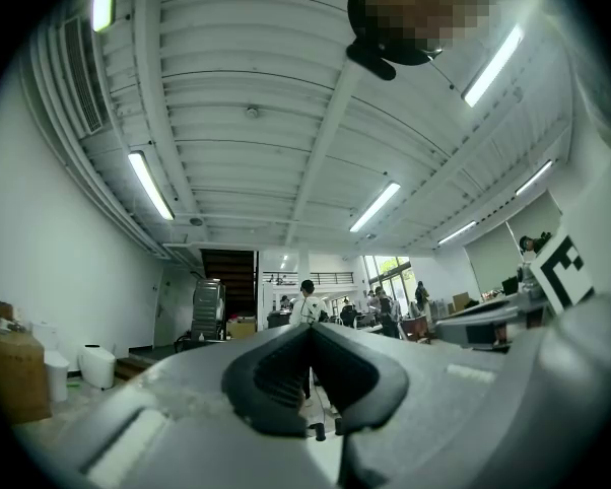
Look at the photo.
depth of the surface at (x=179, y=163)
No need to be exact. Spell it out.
one hundred thirty-seven centimetres
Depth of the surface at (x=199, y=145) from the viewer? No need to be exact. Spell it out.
one hundred thirty centimetres
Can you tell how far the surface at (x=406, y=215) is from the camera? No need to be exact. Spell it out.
two hundred forty-one centimetres
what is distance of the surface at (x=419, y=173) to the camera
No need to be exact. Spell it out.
one hundred eighty-three centimetres
